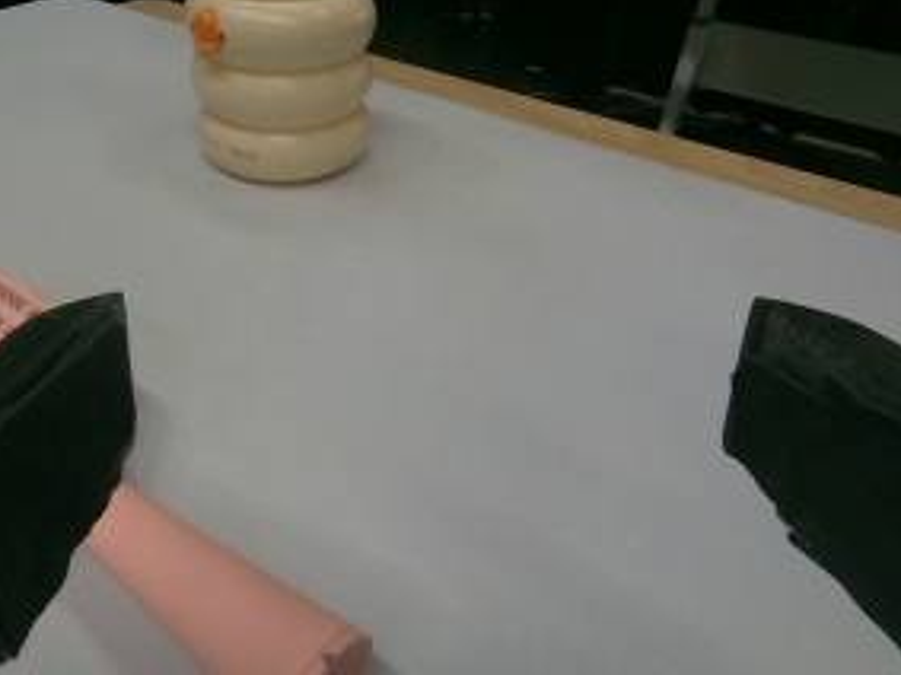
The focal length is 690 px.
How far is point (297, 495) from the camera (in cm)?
22.8
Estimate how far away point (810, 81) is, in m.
1.483
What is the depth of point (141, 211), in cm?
36.7
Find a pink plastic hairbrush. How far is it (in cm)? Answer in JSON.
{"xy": [243, 622], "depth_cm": 16.5}
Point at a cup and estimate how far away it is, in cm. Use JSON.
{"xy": [281, 17], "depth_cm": 33.6}
